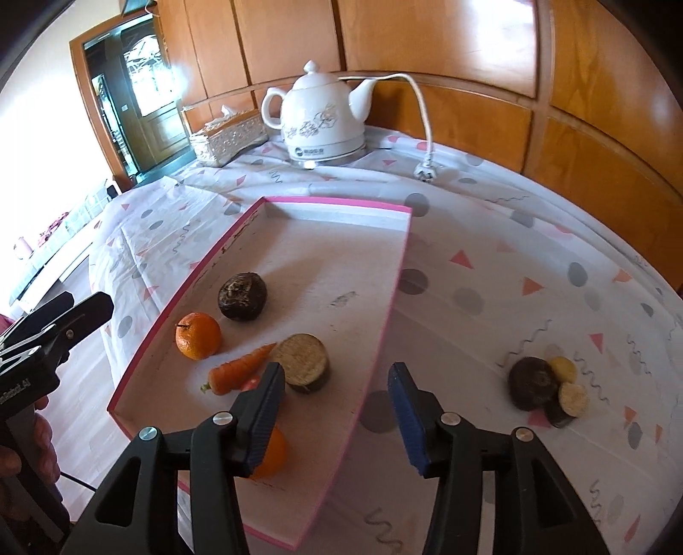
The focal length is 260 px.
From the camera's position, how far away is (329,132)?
36.4 centimetres

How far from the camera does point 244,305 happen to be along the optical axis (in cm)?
20.6

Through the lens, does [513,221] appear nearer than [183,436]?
No

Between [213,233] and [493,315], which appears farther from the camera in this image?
[213,233]

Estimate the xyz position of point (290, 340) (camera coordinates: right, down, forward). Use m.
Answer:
(-0.030, 0.028, 0.172)

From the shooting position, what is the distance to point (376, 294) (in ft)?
0.729

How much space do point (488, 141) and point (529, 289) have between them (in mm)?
269

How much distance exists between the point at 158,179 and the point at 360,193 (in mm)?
672

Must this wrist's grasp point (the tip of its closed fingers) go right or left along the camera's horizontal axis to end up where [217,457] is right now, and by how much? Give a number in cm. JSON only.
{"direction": "left", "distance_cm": 3.4}

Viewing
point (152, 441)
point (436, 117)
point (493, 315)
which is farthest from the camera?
point (436, 117)

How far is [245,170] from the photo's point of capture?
1.449 feet

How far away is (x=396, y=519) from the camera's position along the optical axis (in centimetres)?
11.6

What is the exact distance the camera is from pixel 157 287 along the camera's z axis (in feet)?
0.887

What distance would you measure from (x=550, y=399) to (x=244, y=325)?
0.830 feet

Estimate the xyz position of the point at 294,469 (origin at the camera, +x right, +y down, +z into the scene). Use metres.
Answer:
(-0.027, 0.110, 0.141)

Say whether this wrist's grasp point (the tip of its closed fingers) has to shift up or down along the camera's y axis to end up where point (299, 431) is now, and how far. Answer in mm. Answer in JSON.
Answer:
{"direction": "down", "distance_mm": 52}

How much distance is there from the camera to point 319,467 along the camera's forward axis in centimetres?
14.1

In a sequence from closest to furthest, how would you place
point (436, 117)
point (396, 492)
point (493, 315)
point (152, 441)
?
1. point (152, 441)
2. point (396, 492)
3. point (493, 315)
4. point (436, 117)

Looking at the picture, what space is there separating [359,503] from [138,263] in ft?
1.343

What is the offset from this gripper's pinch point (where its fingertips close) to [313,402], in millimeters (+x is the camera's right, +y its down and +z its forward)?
(-16, 35, 40)

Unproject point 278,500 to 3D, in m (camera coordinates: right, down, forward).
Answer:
(-0.037, 0.129, 0.127)

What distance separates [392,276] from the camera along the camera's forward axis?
0.232m

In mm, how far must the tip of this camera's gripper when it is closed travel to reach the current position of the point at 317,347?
40

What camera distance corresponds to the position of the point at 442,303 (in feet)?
0.701

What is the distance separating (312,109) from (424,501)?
0.486 meters

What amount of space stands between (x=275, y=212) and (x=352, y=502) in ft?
1.018

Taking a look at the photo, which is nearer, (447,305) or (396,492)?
(396,492)
